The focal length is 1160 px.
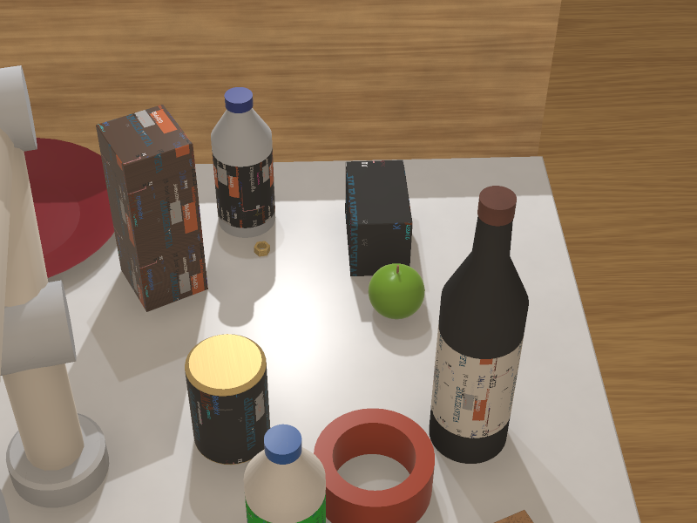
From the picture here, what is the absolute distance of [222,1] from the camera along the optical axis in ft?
4.426

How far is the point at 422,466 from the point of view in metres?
1.044

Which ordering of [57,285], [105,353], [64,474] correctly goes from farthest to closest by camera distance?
[105,353]
[64,474]
[57,285]

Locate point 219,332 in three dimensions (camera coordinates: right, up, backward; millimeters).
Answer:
(-137, -75, -1226)

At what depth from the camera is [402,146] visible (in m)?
1.510

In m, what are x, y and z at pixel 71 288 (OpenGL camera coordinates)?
(-0.303, -0.030, -1.271)

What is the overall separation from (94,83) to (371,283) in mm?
457

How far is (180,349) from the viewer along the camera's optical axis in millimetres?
1208

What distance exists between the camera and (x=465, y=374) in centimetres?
102.0

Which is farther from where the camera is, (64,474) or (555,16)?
(555,16)

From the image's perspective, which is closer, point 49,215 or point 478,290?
point 478,290

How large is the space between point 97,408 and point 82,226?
269 millimetres

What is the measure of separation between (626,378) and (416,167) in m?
1.134

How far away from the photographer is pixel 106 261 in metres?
1.303

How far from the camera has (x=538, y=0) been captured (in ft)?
4.488

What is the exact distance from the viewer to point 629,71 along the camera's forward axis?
125.57 inches

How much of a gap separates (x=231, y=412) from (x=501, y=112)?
621mm
